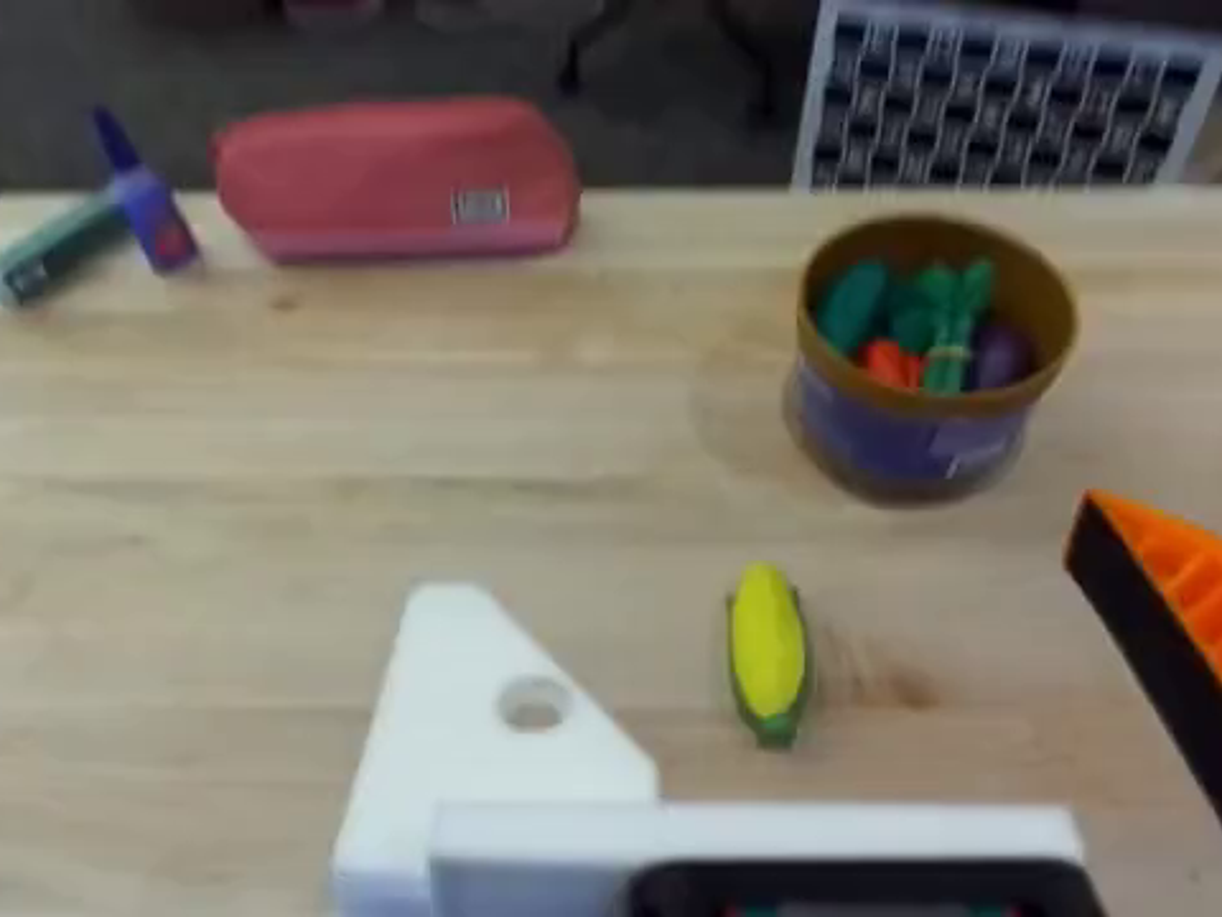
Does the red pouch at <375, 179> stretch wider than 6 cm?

Yes.

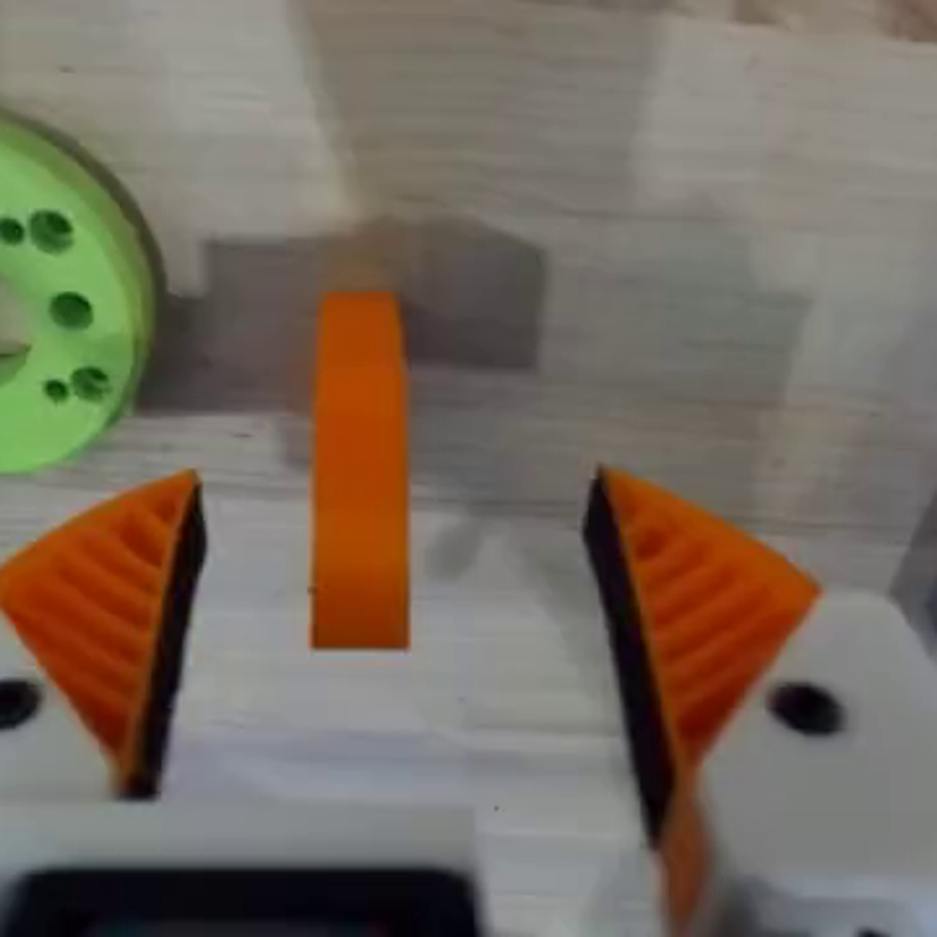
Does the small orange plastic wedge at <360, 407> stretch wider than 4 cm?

No.

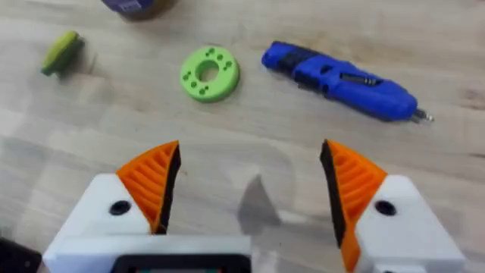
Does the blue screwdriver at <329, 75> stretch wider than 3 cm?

Yes.

